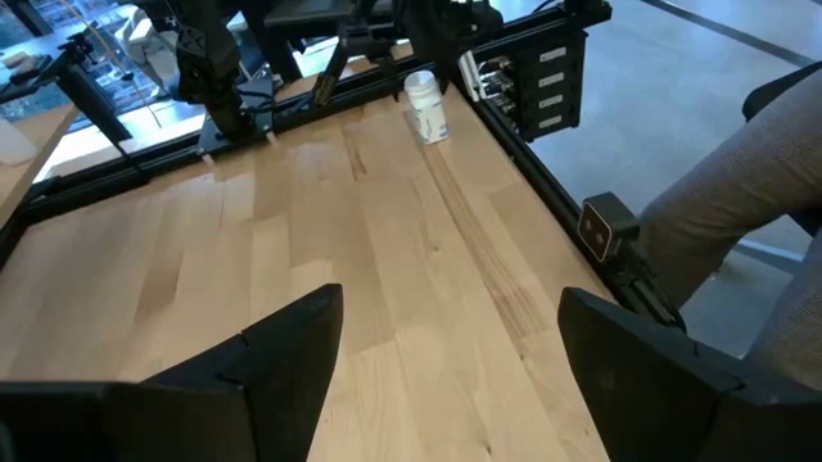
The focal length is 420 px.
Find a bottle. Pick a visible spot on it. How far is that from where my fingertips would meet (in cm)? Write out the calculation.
Where the fingertips would meet: pixel (453, 307), depth ≈ 11.0 cm
Bottle: pixel (420, 82), depth ≈ 51.9 cm
Ahead = object depth - fingertip depth = 51.9 - 11.0 = 40.9 cm
Right of the fingertips ≈ -0.3 cm
Down from the fingertips ≈ -20.9 cm
Total distance = sqrt(ahead^2 + right^2 + down^2) = sqrt(40.9^2 + (-0.3)^2 + (-20.9)^2) = 45.9 cm
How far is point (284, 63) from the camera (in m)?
1.01
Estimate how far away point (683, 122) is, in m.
1.78
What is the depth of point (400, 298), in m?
0.41
